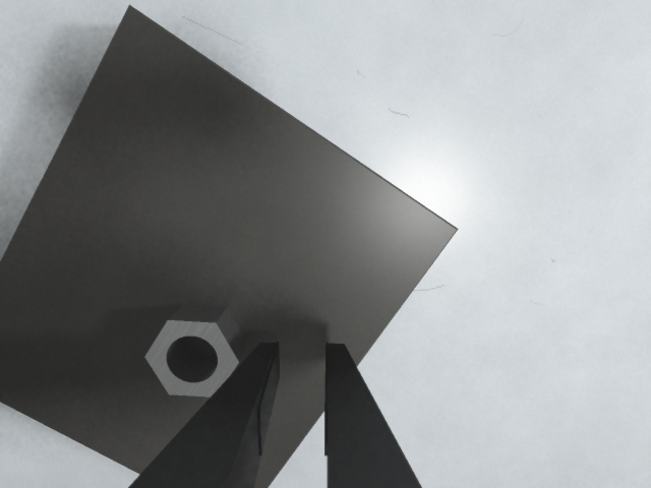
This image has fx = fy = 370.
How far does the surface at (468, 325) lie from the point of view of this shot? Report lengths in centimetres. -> 18.7 centimetres
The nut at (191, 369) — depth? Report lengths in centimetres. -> 15.7 centimetres
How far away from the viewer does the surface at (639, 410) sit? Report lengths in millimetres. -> 197 millimetres
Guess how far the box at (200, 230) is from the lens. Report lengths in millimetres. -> 154 millimetres
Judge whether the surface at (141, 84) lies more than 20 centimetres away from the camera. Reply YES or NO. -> NO
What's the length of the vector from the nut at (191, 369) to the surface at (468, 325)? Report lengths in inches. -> 5.2 inches
